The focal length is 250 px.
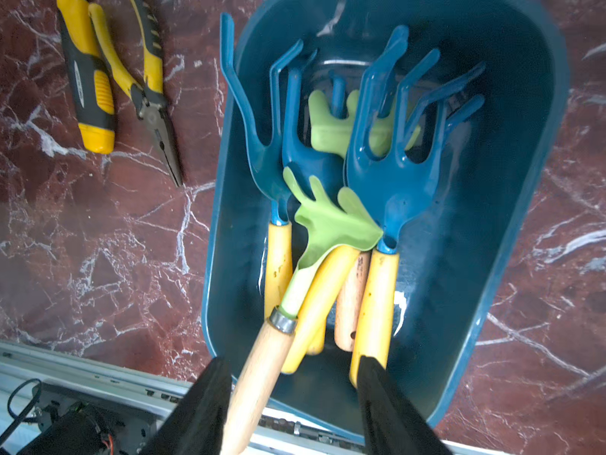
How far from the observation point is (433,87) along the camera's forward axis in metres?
0.182

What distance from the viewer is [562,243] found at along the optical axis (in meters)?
0.185

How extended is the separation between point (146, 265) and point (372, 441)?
0.269 m

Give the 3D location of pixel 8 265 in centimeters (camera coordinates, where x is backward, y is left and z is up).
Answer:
(-32.3, 39.3, -4.7)

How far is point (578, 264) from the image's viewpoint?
0.185m

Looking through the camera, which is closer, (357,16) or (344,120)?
(357,16)

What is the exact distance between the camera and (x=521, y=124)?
135 millimetres

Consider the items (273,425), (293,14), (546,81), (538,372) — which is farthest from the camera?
(273,425)

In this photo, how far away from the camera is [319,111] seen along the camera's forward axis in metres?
0.170

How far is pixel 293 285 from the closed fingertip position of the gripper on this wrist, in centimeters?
6.4

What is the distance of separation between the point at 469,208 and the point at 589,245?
8.8 centimetres

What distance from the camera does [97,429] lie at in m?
0.308

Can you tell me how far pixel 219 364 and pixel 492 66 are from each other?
0.197 metres

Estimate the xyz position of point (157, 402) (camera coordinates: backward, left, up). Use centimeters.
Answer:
(-31.0, 18.0, -20.1)

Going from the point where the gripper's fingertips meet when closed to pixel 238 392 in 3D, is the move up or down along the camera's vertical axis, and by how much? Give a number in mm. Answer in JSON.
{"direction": "down", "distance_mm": 44}

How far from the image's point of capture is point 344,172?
0.159 m

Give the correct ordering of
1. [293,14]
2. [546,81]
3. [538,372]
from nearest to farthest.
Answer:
[546,81] → [293,14] → [538,372]

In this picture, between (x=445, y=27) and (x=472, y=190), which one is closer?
(x=445, y=27)

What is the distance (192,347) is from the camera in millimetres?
276

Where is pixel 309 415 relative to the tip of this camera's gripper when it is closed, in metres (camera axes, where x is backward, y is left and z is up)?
(-0.084, -0.008, -0.072)

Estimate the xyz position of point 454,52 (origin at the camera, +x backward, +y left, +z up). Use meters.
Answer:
(-0.158, -0.092, 0.099)

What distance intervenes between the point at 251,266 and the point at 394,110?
16.0 cm

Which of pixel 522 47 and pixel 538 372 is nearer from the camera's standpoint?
pixel 522 47

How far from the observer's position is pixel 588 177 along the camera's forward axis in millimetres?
175

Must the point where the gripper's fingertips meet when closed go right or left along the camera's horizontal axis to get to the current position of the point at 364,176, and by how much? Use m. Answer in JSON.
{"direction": "right", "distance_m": 0.041}

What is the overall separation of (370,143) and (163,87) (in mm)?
196

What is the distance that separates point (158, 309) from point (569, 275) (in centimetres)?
36.1
